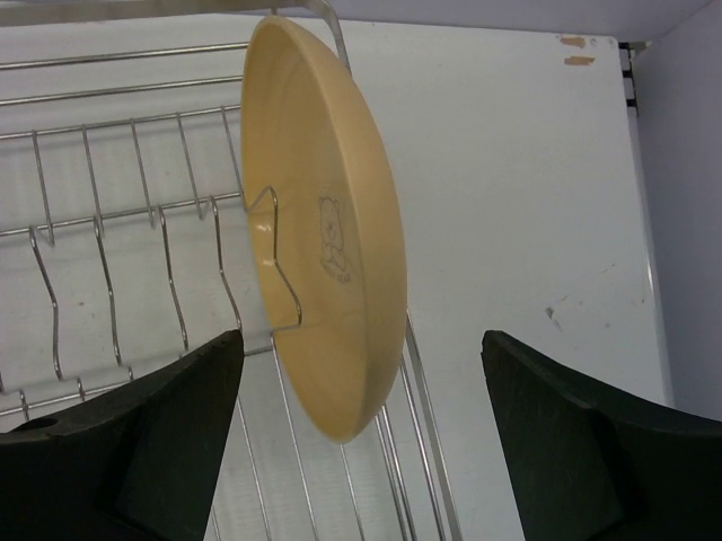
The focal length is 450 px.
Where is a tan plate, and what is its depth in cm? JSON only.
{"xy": [311, 145], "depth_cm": 21.8}
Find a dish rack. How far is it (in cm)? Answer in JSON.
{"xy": [289, 485], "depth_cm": 31.1}
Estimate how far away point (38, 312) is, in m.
0.29
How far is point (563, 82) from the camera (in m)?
0.40
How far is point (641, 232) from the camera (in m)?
0.40
